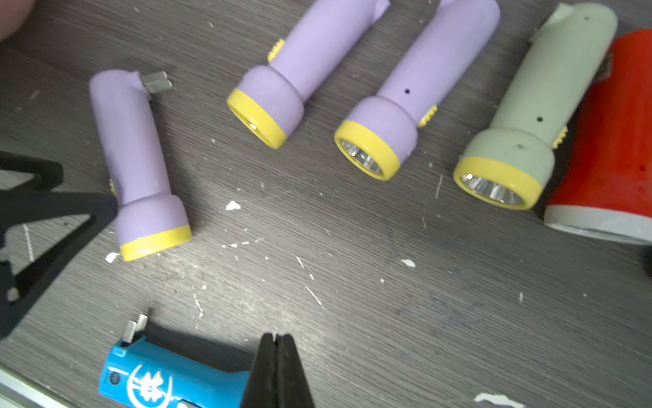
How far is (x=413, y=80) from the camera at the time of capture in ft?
0.565

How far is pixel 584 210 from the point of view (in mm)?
186

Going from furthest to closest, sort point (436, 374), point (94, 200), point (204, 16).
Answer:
1. point (436, 374)
2. point (204, 16)
3. point (94, 200)

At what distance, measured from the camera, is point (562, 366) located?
22.8 cm

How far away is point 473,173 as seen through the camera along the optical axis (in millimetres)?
182

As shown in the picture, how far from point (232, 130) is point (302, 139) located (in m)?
0.054

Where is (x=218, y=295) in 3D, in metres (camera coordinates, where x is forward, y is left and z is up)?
(0.208, 0.084, -0.066)

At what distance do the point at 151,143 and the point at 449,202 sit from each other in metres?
0.217

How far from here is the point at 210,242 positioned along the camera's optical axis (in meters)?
0.206

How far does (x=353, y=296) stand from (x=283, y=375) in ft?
0.476

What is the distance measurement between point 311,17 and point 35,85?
8.98 inches

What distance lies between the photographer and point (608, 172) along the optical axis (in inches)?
7.28

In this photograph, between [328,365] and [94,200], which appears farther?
[328,365]

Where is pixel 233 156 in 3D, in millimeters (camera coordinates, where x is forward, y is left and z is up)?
(204, 73, 34)

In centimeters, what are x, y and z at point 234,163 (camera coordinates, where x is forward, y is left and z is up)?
(20.4, 7.1, 2.9)

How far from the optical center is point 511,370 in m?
0.226

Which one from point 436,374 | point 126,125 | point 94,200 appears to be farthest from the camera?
point 436,374

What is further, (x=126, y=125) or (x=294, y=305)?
(x=294, y=305)

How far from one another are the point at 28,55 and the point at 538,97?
0.367m

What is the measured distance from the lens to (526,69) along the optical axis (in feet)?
0.619

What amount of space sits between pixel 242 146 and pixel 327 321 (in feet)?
0.454

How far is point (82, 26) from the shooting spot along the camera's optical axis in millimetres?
189
